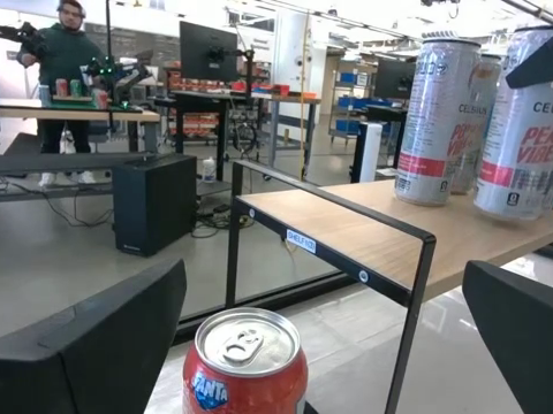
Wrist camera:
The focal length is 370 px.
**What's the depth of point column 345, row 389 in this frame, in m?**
Around 0.336 m.

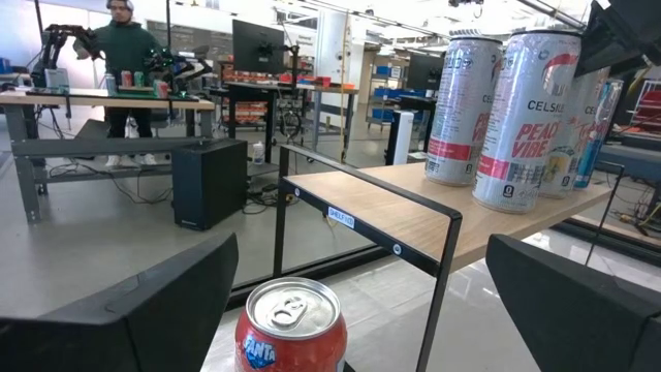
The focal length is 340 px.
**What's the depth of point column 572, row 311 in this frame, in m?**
Around 0.075 m.

